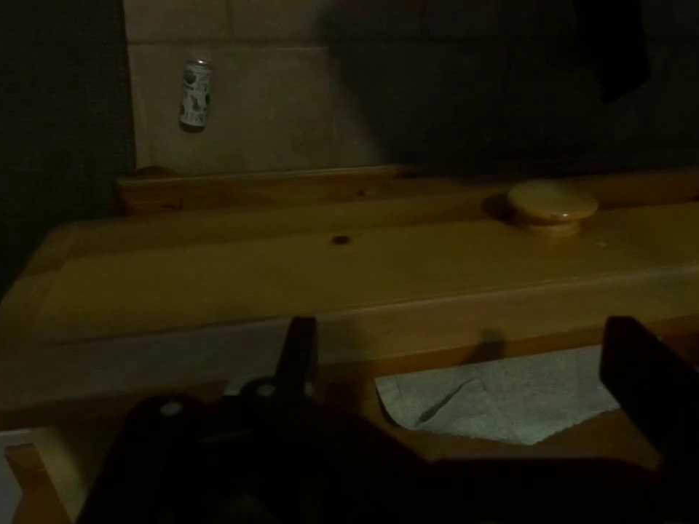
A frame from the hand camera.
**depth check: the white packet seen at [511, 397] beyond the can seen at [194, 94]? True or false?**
False

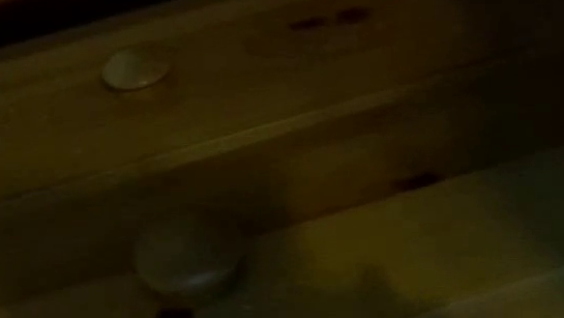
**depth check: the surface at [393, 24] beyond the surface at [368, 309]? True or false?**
True

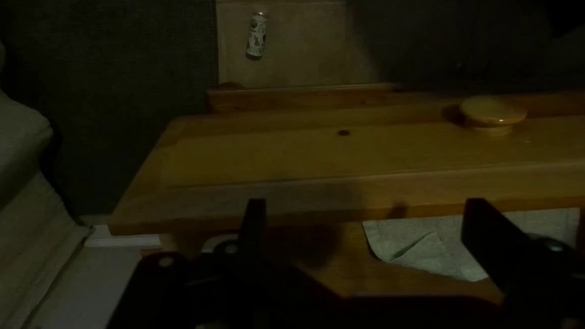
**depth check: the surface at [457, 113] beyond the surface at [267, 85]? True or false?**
False

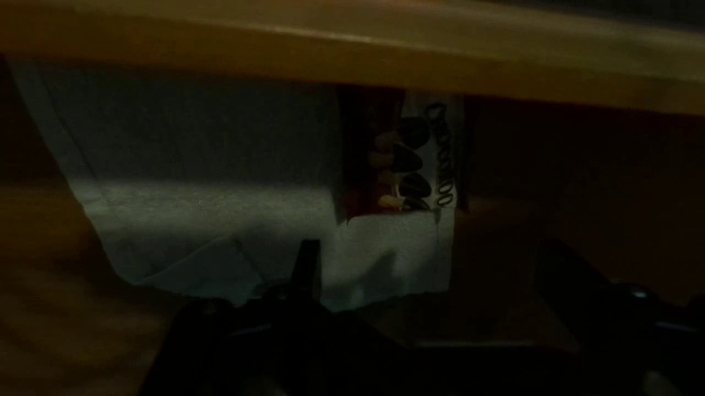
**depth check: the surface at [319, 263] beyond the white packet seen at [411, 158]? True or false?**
False

